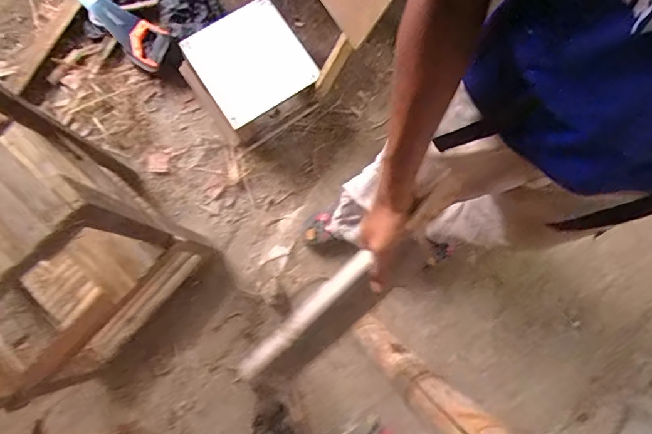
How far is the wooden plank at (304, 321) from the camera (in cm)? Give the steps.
Endpoints: (245, 380), (374, 262)
Real span ≈ 23.4 cm
Apparent span = √((374 - 245)² + (380 - 262)²) = 175 px
Focal length ≈ 470 px
Distance from the camera = focal length × real span / apparent span = 470 × 23.4 / 175 = 62.8 cm
